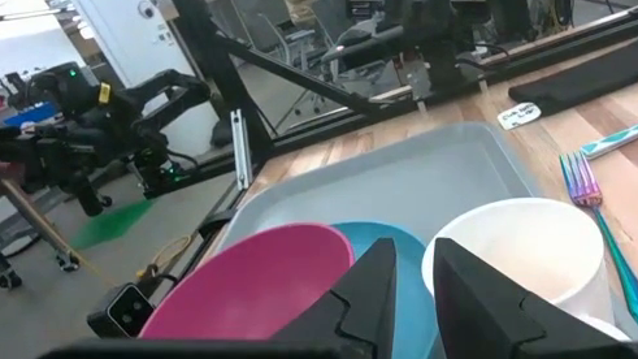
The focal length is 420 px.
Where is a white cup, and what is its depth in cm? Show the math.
Pixel: (534, 237)
Opposite edges: (438, 234), (606, 274)
Span in pixels = sqrt((606 - 438)^2 + (274 - 234)^2) = 173 px
Real span: about 8.9 cm
Depth = focal length * real span / span in pixels = 420 * 8.9 / 173 = 21.6 cm
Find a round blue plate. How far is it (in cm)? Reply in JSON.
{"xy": [416, 325], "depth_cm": 30.3}
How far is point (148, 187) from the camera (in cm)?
84.3
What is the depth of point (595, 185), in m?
0.373
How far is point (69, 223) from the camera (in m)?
3.738
